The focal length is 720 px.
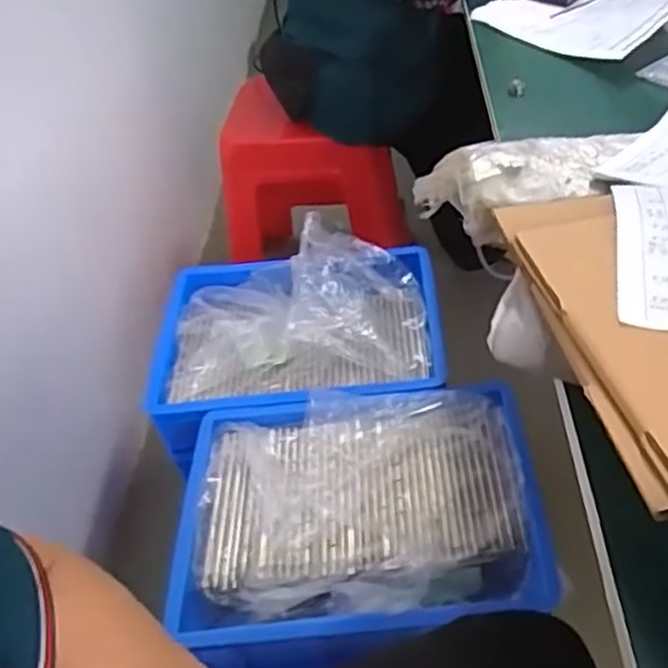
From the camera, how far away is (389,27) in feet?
3.683

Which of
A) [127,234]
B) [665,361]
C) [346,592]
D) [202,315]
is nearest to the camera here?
[665,361]

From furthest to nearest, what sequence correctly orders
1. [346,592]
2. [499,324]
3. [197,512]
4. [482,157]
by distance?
[197,512] → [346,592] → [482,157] → [499,324]

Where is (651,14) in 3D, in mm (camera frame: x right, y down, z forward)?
(404, -408, 856)

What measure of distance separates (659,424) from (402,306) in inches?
26.23

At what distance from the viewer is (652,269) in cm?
47.9

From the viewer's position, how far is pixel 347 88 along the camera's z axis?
125.8cm

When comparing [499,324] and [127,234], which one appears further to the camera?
[127,234]

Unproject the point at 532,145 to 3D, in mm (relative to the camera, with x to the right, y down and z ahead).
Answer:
(194, -185, 678)

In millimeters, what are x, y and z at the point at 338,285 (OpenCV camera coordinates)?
(8, -70, 1017)

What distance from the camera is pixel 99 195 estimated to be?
1.085 m

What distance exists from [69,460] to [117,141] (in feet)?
2.268

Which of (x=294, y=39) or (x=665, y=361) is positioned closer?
(x=665, y=361)

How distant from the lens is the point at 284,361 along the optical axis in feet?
3.365

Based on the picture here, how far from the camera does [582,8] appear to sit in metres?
0.966

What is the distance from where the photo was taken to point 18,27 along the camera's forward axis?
767 mm

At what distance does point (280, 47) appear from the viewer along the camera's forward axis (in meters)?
1.285

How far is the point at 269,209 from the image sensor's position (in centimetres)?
185.1

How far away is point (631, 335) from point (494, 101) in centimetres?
49.9

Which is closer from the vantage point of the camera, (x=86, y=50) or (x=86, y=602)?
(x=86, y=602)

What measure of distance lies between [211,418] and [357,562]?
0.931ft

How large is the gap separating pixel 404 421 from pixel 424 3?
2.082 feet

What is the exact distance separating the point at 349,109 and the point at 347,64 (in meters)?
0.094
